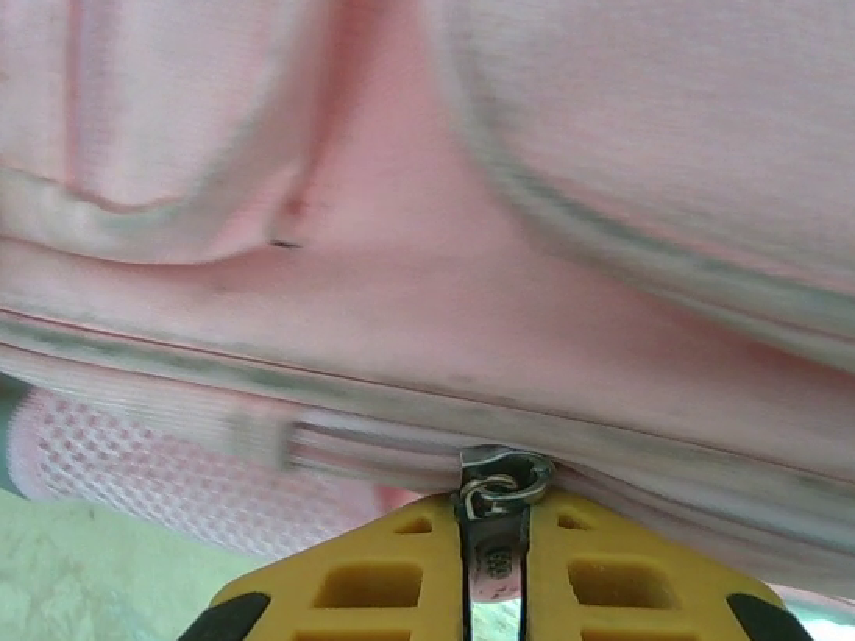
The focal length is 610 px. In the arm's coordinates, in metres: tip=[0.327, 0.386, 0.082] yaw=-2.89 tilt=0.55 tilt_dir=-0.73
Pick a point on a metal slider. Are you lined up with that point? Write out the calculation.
Metal slider: at (503, 479)
Going straight down, the gripper lands at: (508, 535)
Offset right in the picture ≈ 0.002 m
Offset up in the picture ≈ 0.011 m
Picture right, in the arm's axes = (cos(yaw), sin(yaw)) = (cos(-2.89), sin(-2.89)) = (-0.969, -0.249)
Picture up, in the arm's axes = (-sin(yaw), cos(yaw)) = (0.249, -0.969)
Move = offset right × picture right + offset up × picture up = 0.002 × (-0.969, -0.249) + 0.011 × (0.249, -0.969) = (0.001, -0.011) m
New position = tip + move = (0.327, 0.386) + (0.001, -0.011) = (0.328, 0.375) m
Length of the move = √(0.001² + (-0.011)²) = 0.011 m
Lined up (within 0.02 m)? 0.011 < 0.02, so yes
